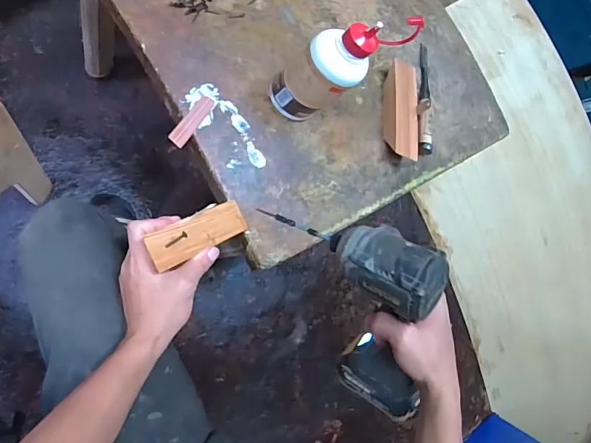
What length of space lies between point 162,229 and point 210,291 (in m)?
0.600

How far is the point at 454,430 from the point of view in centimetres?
38.2

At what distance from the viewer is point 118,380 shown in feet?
1.207

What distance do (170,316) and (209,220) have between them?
4.88 inches

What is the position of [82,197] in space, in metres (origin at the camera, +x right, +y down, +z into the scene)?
(-0.490, -0.068, 0.954)

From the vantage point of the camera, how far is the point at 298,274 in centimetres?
118.8

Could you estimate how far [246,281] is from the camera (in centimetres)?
111.6

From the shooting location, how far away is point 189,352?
3.161 ft

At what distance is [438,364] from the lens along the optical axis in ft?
1.268

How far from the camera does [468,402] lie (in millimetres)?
1344

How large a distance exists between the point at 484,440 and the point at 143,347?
4.551 ft

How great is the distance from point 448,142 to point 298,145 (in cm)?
29.4

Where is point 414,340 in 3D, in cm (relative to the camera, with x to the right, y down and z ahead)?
(11.3, 10.0, 38.8)

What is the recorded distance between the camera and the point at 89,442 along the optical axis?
315mm

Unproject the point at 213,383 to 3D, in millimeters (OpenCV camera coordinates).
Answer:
(-189, 388, 1008)

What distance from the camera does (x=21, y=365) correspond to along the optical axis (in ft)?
2.849

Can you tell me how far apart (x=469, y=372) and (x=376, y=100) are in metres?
1.124
